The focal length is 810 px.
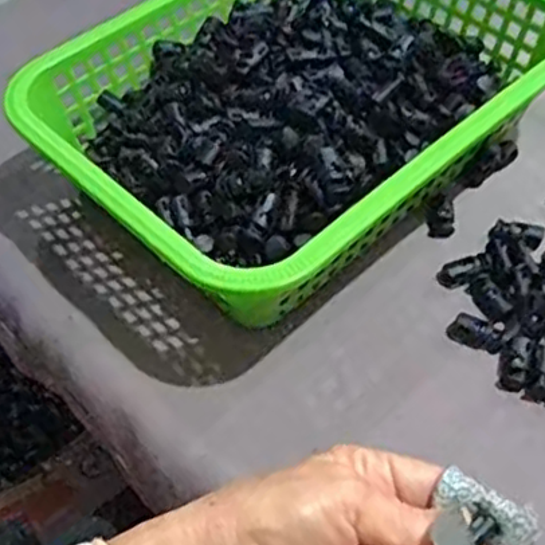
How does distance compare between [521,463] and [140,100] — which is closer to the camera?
[521,463]

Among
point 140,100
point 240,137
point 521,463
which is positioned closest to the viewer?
point 521,463

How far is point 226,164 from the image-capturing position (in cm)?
43.4

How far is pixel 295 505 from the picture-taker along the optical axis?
31.1 centimetres

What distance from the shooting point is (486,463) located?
15.49 inches

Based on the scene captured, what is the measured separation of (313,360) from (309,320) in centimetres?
2.5

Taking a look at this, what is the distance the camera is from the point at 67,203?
0.50m

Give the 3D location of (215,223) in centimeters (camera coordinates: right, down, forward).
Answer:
(-3.0, -2.6, 42.0)

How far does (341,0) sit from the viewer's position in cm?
53.3

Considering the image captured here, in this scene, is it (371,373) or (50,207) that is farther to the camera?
(50,207)

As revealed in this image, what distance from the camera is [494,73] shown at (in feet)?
1.53

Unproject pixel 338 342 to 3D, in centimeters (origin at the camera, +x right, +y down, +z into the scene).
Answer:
(3.6, 3.8, 43.5)

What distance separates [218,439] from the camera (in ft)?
1.31

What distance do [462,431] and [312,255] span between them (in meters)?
0.12

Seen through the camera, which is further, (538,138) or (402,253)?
(538,138)

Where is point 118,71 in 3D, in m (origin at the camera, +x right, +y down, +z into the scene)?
(-0.095, -0.124, 0.495)

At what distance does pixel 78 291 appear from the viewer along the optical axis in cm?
45.3

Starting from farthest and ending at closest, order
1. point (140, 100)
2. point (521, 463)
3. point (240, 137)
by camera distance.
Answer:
point (140, 100) > point (240, 137) > point (521, 463)

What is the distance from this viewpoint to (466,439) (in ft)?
1.32

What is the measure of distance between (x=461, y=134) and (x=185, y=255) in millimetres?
156

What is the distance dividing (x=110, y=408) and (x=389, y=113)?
21.8cm

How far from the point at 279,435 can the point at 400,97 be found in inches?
7.70

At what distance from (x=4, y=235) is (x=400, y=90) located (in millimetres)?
248
